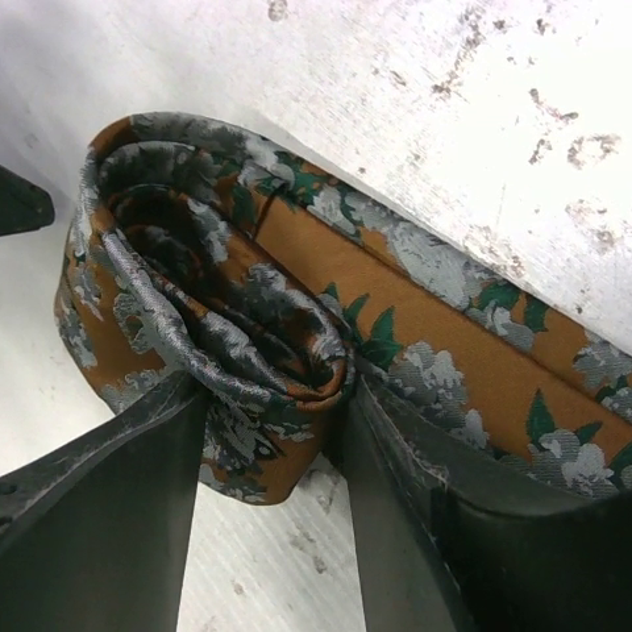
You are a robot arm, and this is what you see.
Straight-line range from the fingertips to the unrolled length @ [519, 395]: 6 cm.
